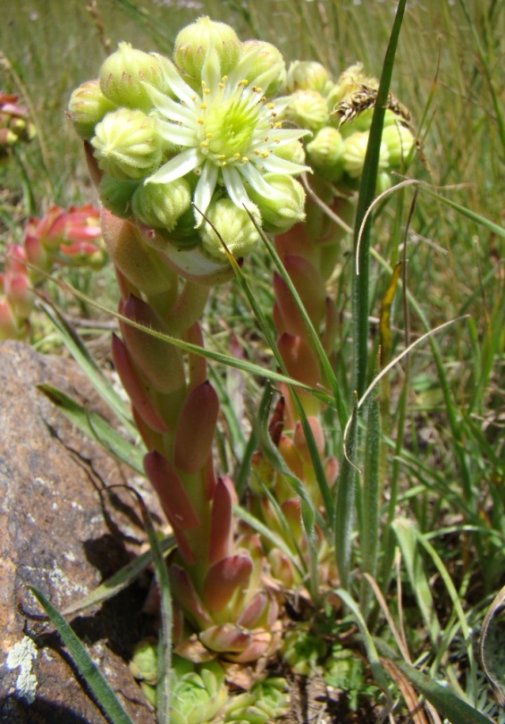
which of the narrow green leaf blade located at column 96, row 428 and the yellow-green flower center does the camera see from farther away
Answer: The narrow green leaf blade is the more distant one.
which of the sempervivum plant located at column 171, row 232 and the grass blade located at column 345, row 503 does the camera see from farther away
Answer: The grass blade is the more distant one.
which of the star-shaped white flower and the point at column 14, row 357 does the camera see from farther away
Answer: The point at column 14, row 357 is the more distant one.
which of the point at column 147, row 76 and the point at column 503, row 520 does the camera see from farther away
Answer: The point at column 503, row 520 is the more distant one.
